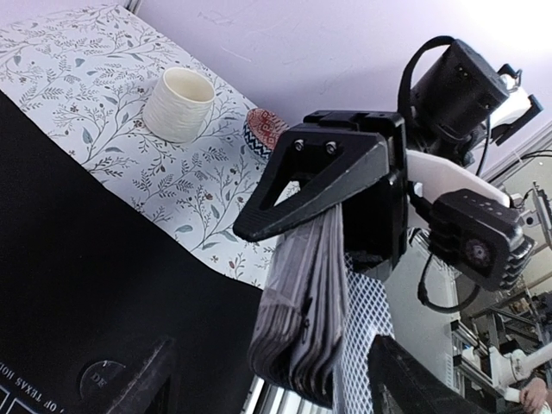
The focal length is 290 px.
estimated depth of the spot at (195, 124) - 435 mm
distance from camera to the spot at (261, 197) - 143 mm
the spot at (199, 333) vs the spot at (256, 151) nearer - the spot at (199, 333)
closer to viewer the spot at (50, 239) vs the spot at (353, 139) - the spot at (353, 139)
